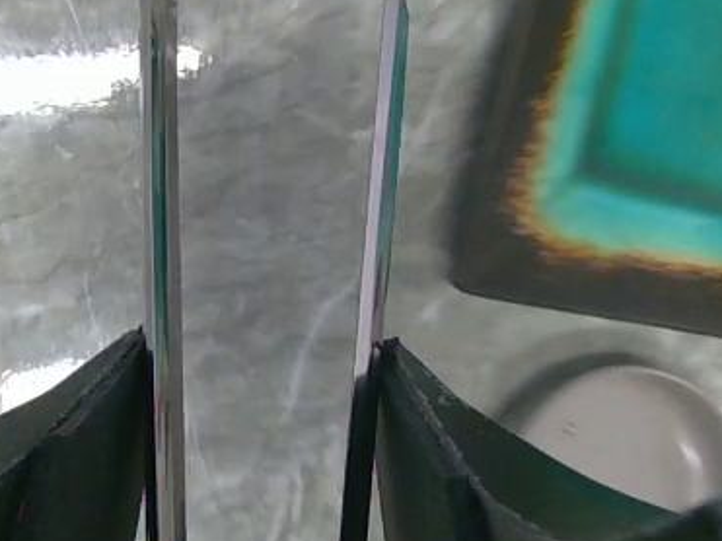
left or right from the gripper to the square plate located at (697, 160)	Right
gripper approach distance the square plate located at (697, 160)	11.7 cm
